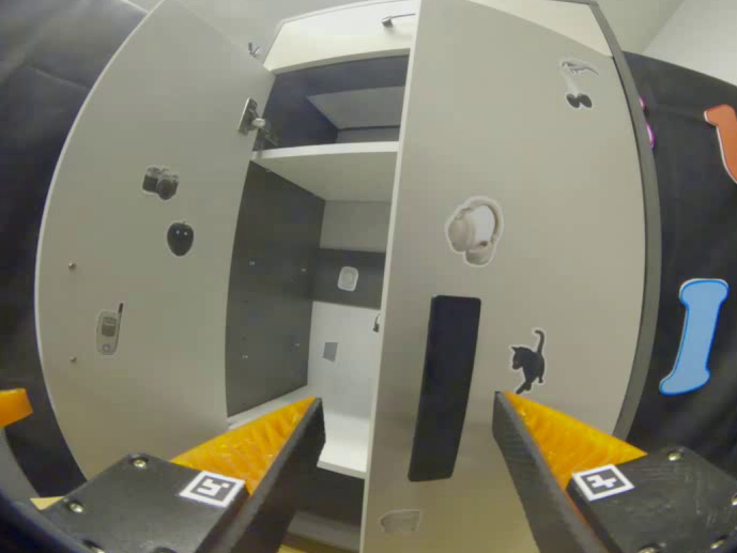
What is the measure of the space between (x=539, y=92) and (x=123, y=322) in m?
0.461

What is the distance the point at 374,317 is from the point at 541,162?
0.512 m

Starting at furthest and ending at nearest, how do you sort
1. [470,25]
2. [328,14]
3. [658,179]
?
[658,179] > [328,14] > [470,25]

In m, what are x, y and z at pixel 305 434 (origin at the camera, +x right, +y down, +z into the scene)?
(-0.027, 0.072, 0.123)

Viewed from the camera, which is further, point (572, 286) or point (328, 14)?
point (328, 14)

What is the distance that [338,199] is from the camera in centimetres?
68.8

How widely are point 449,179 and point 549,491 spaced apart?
214 mm

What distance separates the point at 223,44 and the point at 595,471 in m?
0.521

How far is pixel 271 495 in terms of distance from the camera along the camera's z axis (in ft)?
0.259

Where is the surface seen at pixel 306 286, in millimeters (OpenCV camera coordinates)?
(-126, 23, 683)

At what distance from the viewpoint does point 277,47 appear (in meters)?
0.425

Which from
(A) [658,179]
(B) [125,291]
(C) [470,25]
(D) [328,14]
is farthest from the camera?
(A) [658,179]

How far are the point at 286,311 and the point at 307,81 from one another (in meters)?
0.452

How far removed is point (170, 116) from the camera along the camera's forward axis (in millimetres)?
281

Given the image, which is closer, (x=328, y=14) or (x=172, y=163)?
(x=172, y=163)

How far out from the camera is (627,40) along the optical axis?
104.5cm

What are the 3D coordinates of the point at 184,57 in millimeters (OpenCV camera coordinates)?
(-214, -265, 263)

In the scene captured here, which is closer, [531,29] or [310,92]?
[531,29]

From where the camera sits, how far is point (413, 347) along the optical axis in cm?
22.6

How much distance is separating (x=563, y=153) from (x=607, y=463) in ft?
0.883

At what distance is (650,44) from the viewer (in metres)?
0.974

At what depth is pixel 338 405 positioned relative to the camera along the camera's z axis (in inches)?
24.68

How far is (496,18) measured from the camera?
0.745 feet
